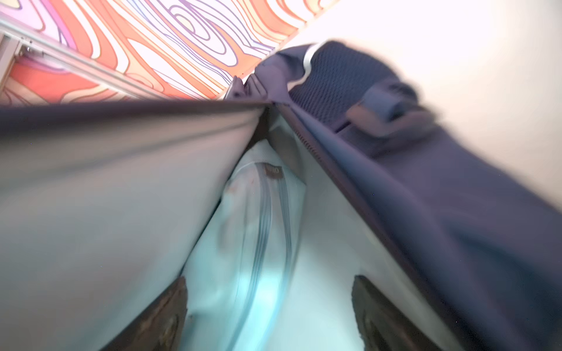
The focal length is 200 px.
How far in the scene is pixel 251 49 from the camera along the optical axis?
1.335 feet

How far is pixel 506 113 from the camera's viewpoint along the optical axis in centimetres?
14.5

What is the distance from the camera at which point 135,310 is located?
10.7 centimetres

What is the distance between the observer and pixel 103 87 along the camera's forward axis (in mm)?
507

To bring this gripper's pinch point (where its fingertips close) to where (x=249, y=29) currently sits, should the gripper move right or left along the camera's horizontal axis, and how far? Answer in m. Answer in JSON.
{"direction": "left", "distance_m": 0.048}

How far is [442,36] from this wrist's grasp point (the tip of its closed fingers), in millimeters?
255

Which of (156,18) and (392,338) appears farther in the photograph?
(156,18)

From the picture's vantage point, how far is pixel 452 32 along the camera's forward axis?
0.599ft

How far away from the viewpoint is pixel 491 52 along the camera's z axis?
0.16 meters

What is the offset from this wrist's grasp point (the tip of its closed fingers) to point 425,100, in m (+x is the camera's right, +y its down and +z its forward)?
(0.141, -0.117, 0.089)

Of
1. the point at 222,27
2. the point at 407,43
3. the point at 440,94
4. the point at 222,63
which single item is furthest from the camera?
the point at 222,63

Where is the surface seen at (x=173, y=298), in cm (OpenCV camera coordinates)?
(-4.2, 4.8, 8.3)

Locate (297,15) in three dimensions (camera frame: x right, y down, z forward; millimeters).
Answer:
(39, -254, 333)

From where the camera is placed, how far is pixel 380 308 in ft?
0.23

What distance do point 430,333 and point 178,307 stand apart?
10.9 centimetres

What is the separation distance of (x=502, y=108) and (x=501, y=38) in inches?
2.27

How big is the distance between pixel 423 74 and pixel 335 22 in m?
0.17

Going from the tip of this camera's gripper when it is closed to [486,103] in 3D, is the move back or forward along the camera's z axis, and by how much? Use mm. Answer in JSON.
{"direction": "forward", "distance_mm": 58}

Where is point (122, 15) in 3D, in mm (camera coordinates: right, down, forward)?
(-294, -288, 378)

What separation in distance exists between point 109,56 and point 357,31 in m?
0.56

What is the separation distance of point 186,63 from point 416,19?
1.475 ft

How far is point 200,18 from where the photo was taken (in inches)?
14.27

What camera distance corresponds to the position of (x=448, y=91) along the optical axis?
0.17 meters

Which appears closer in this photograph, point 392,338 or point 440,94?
point 392,338

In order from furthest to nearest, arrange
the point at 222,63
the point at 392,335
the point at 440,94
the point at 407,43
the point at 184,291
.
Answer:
the point at 222,63, the point at 407,43, the point at 440,94, the point at 184,291, the point at 392,335

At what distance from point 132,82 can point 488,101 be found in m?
0.70

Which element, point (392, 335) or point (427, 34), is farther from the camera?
point (427, 34)
